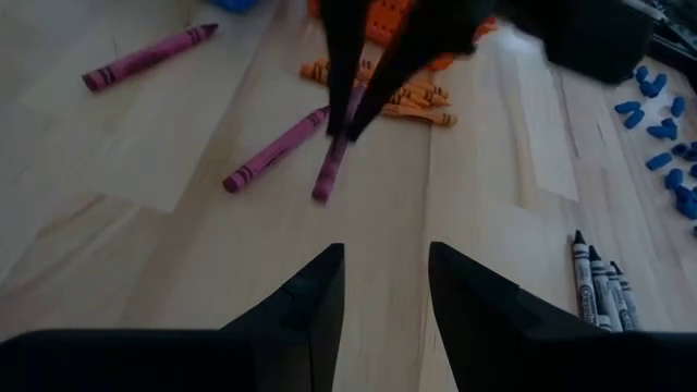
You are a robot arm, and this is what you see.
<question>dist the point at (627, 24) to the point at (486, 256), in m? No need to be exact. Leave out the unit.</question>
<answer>0.14</answer>
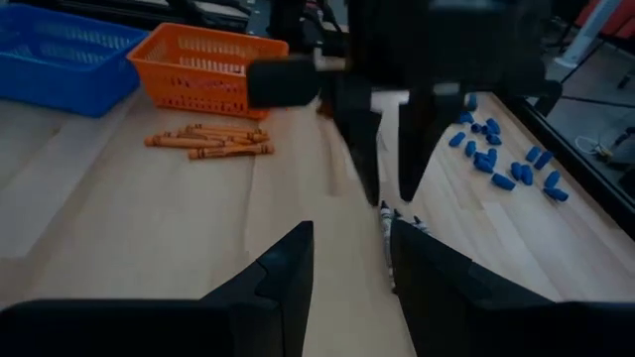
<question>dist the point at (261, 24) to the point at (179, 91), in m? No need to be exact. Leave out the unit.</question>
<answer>0.27</answer>
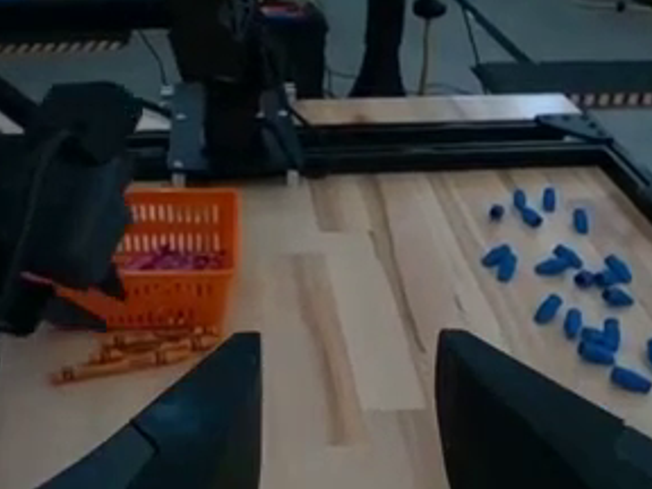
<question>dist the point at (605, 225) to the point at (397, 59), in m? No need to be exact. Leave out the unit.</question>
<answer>2.08</answer>
